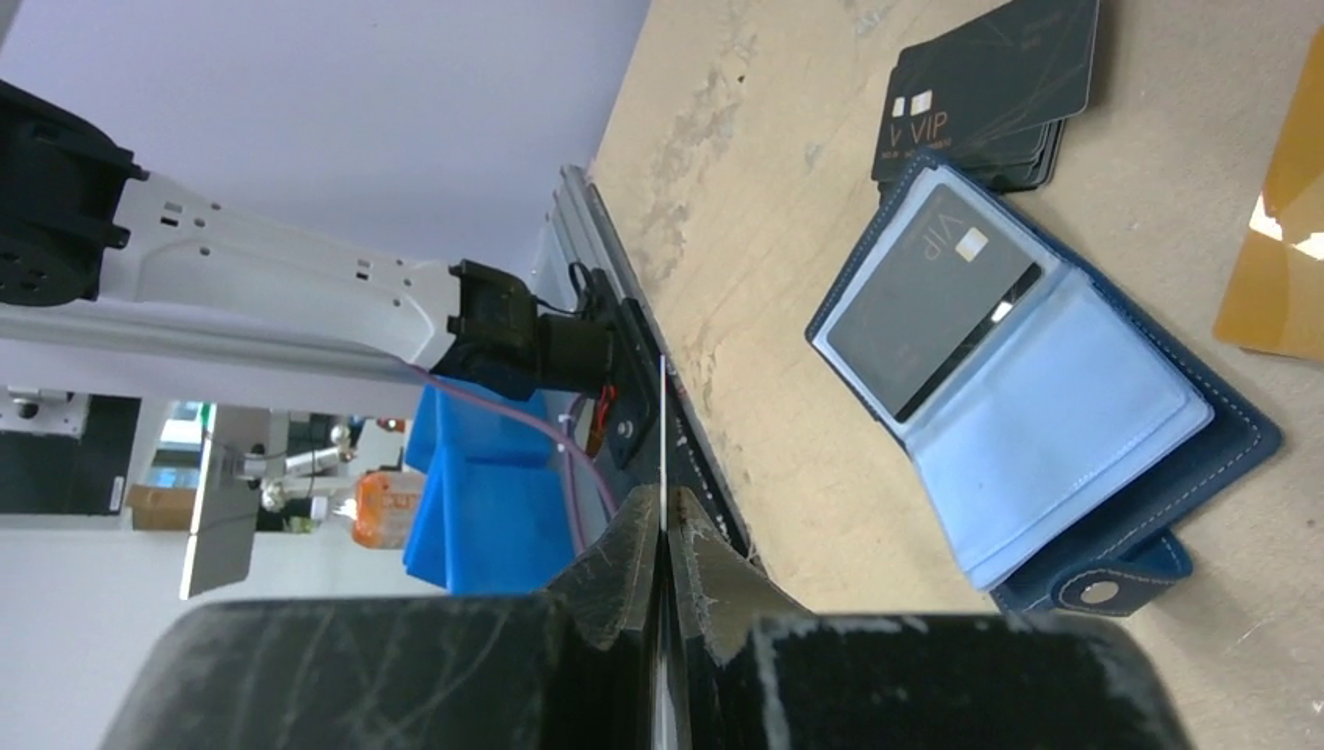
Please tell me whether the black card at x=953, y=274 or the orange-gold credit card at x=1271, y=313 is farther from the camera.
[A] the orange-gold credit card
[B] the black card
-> [B]
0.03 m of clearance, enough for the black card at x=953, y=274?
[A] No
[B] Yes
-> [A]
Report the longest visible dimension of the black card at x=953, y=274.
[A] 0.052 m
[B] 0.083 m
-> [B]
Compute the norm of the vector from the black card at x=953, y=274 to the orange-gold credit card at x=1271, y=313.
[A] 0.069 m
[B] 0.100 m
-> [B]
